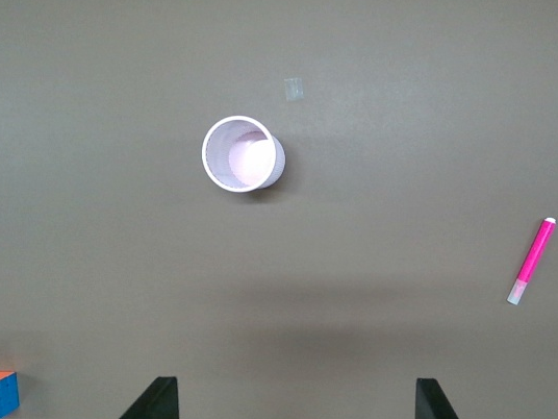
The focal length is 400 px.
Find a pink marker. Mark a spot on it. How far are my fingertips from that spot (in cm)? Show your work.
Where the fingertips would meet: pixel (298, 387), depth ≈ 16.4 cm
Pink marker: pixel (548, 224), depth ≈ 55.8 cm
Ahead = object depth - fingertip depth = 55.8 - 16.4 = 39.4 cm
Right of the fingertips ≈ 32.2 cm
Down from the fingertips ≈ -7.6 cm
Straight-line distance = √(ahead² + right² + down²) = √(39.4² + 32.2² + (-7.6)²) = 51.4 cm
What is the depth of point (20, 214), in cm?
60.0
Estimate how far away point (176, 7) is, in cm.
54.3
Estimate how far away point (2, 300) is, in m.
0.623
